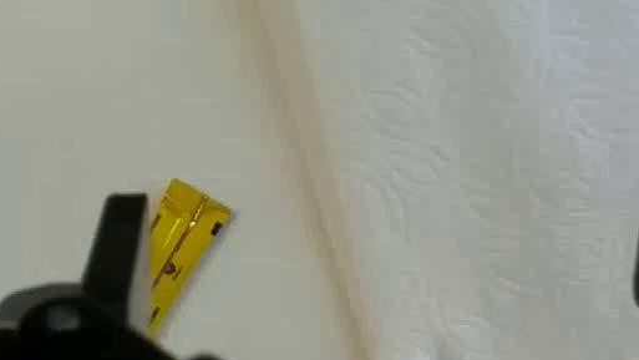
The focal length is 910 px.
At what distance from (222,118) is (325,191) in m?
0.054

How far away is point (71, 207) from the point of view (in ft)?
1.320

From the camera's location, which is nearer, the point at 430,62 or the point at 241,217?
the point at 430,62

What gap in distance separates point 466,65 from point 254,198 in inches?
4.18

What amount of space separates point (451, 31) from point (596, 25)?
5.4 cm

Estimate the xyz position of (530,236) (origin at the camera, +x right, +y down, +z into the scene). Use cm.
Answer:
(8.5, 2.2, 38.9)

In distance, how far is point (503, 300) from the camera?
39.9 cm

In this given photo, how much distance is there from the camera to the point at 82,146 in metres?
0.398

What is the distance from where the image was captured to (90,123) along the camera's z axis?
395 millimetres

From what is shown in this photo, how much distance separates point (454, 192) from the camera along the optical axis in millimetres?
388

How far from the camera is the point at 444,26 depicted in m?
0.367

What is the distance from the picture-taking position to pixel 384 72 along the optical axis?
37.6 cm

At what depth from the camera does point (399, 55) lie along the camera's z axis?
1.225ft

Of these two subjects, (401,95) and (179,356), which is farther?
(179,356)

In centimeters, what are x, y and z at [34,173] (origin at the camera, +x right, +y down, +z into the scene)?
(-12.8, -0.3, 40.0)

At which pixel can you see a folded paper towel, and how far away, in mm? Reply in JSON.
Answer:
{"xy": [520, 97], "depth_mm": 372}

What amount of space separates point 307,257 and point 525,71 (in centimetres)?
12.1

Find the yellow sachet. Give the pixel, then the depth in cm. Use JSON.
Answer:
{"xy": [186, 246], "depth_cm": 39.9}
